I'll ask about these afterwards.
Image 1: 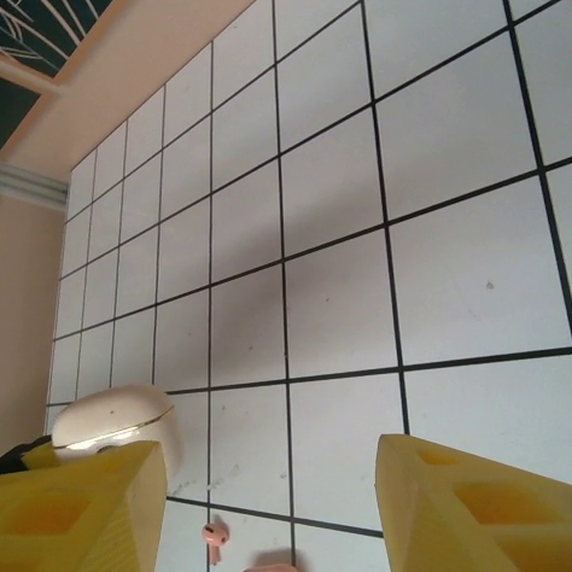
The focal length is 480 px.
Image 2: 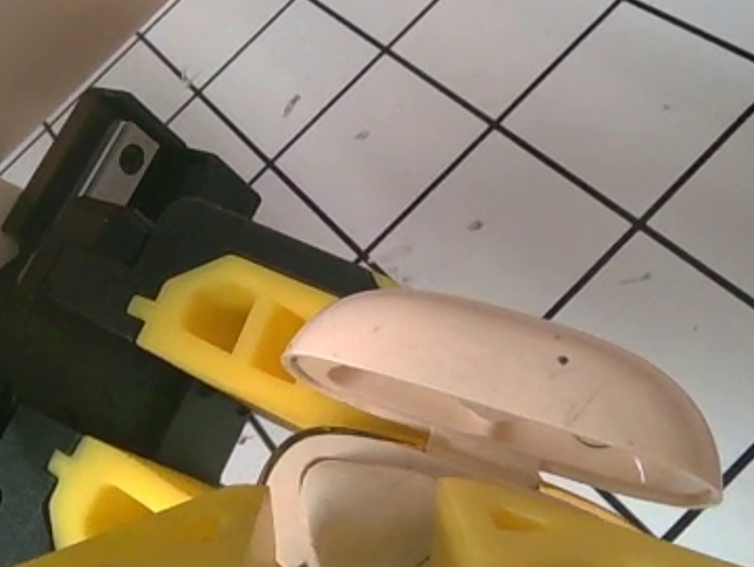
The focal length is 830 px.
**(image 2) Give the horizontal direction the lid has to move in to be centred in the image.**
left

